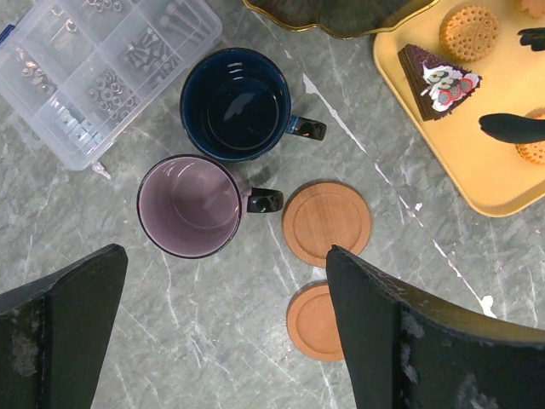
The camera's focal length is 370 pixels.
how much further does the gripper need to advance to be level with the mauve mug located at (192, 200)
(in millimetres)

Approx. 168 millimetres.

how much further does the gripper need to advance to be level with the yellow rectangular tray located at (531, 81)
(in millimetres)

Approx. 227 millimetres.

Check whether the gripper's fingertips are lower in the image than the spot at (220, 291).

No.

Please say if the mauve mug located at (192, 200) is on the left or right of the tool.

For the mauve mug located at (192, 200), it's left.

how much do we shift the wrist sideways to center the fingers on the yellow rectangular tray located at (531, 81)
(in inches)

For the yellow rectangular tray located at (531, 81): 10.9 inches right.

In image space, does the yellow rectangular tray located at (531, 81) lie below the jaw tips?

No.

